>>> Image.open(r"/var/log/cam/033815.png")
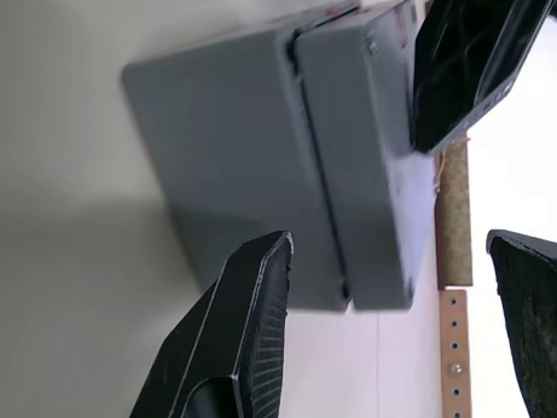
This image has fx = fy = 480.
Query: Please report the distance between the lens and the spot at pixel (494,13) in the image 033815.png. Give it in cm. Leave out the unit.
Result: 11.4
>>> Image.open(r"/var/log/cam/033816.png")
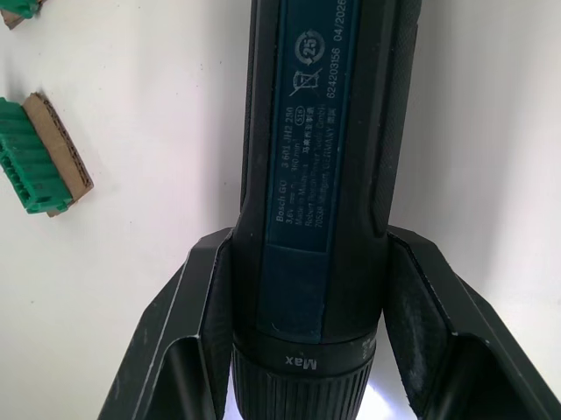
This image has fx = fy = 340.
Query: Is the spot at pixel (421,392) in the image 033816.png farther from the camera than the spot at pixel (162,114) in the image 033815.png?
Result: Nope.
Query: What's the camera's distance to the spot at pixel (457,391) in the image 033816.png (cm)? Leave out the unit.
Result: 6.1
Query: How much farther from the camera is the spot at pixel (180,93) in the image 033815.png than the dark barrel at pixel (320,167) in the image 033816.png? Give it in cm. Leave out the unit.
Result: 3.7
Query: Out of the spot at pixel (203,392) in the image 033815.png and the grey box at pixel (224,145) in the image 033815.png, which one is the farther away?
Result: grey box at pixel (224,145) in the image 033815.png
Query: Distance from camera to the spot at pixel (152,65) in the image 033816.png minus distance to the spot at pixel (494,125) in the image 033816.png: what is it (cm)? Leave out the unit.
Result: 2.9
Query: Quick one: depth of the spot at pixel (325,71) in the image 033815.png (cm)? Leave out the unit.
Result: 9.6
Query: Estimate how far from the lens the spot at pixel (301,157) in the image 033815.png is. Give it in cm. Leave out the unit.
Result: 10.4
